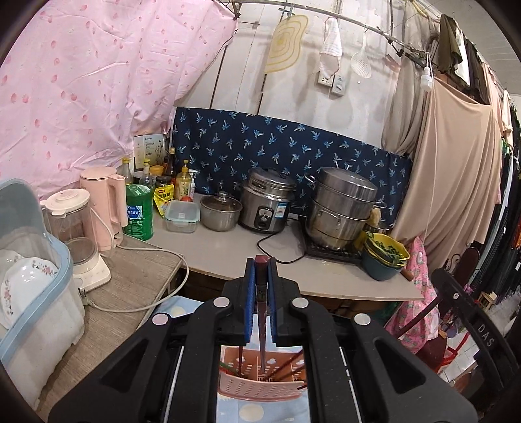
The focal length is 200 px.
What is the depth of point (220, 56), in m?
0.93
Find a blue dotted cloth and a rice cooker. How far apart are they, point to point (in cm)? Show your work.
Blue dotted cloth: pixel (178, 309), depth ≈ 47.7 cm
Rice cooker: pixel (266, 197), depth ≈ 84.0 cm
Gap across the image ≈ 41.8 cm
Depth gap = 84.0 − 47.7 = 36.3 cm
Distance = √(gap across the image² + depth gap²) = √(41.8² + 36.3²) = 55.4 cm
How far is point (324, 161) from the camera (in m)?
1.03
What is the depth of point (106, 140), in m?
0.53
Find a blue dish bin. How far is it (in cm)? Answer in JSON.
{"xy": [380, 272], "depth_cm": 71.8}
